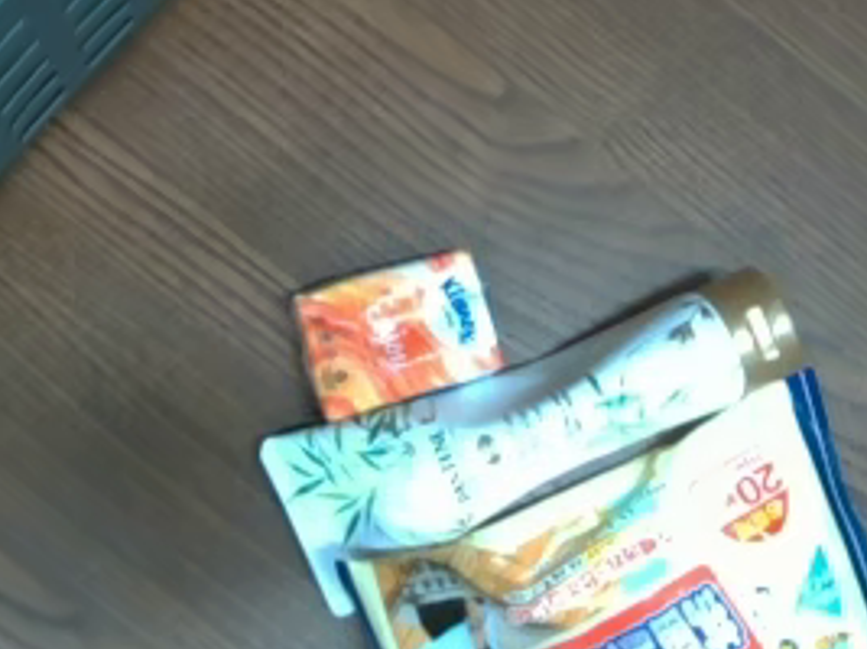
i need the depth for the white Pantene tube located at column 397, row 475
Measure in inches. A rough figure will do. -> 16 in
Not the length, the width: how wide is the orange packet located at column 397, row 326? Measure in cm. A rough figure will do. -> 5 cm
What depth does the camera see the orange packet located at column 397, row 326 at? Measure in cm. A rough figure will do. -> 42 cm
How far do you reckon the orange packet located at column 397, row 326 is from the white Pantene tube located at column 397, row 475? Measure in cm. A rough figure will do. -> 6 cm
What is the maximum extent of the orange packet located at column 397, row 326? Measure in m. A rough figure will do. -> 0.07 m
